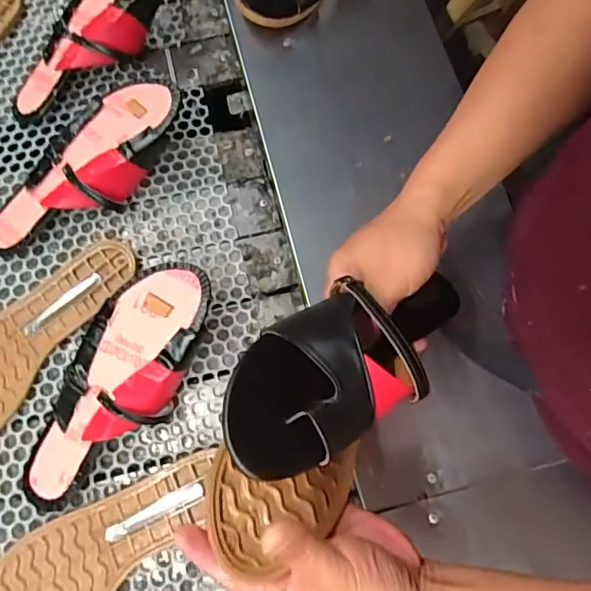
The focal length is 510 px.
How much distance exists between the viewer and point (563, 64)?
340 mm

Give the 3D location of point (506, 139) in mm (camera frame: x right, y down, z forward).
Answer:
(152, -115, 370)

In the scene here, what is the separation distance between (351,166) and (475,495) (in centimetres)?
33.9

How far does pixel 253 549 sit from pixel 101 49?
0.503 m

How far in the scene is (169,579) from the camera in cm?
46.0

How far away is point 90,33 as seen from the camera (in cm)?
52.0

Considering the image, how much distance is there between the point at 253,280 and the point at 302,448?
238 mm

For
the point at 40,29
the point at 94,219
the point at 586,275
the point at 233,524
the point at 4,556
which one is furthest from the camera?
the point at 40,29

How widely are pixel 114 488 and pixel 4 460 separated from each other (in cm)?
10.7

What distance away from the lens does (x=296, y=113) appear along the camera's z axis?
1.888 feet

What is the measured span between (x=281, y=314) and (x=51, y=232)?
26.0cm

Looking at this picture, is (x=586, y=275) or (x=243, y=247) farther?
(x=243, y=247)

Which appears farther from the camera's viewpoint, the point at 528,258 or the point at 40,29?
the point at 40,29

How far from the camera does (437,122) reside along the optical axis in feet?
1.831

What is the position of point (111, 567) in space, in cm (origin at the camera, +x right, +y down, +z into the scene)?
(-16.1, 23.1, 45.1)

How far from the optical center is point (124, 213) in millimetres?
528

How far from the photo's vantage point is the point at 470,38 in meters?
1.432

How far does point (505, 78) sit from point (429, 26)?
0.880ft

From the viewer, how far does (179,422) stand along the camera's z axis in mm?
492

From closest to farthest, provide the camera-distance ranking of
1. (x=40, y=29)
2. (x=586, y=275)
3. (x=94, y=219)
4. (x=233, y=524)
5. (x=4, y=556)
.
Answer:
(x=586, y=275) < (x=233, y=524) < (x=4, y=556) < (x=94, y=219) < (x=40, y=29)

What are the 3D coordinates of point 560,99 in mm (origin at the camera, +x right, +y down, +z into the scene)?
(181, -137, 350)

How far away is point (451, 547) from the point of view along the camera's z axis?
45.8 cm

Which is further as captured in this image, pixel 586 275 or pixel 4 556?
pixel 4 556
